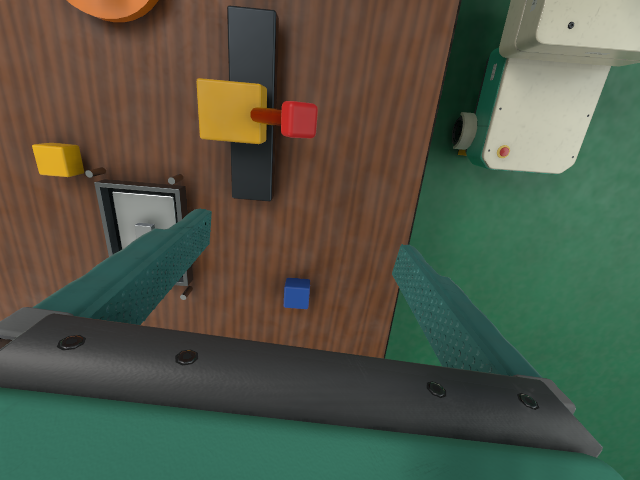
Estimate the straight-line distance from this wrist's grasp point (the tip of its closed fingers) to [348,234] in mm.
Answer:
386

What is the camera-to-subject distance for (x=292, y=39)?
467 millimetres

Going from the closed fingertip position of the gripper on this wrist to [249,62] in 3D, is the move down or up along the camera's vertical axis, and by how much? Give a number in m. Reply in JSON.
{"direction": "up", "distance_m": 0.267}

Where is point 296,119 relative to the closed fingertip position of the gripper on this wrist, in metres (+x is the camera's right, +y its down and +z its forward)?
(-0.015, -0.128, 0.107)

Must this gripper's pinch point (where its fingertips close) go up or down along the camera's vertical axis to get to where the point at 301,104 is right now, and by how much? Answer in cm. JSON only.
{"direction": "up", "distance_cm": 14.3}

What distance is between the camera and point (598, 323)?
1.697 metres

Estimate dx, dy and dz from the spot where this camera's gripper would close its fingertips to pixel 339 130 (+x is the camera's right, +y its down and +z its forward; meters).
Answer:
(0.043, -0.190, 0.309)

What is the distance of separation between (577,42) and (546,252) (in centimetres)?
102.5

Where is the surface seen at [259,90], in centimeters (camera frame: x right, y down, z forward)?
(-8.4, -20.6, 41.8)

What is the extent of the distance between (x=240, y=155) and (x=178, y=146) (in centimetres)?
12.0

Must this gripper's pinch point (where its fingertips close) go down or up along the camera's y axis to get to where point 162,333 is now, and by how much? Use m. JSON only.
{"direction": "down", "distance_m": 0.020}

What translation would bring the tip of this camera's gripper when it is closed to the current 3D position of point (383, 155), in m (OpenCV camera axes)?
(0.121, -0.151, 0.324)

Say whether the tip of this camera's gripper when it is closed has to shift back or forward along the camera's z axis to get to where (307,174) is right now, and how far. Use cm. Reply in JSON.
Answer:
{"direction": "forward", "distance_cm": 33.7}

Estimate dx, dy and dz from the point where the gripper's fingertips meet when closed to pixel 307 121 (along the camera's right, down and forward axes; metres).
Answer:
(-0.004, -0.129, 0.114)

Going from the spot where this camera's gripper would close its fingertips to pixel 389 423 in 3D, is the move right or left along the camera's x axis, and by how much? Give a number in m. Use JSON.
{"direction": "right", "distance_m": 0.024}

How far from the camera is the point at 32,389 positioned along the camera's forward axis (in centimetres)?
5.6

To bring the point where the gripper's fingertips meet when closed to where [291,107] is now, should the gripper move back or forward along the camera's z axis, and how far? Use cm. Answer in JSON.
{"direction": "forward", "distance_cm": 10.1}

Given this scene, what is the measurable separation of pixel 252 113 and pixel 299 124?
12.8 centimetres

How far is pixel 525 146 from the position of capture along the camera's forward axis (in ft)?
3.691

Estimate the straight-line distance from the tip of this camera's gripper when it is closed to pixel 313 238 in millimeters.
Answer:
384
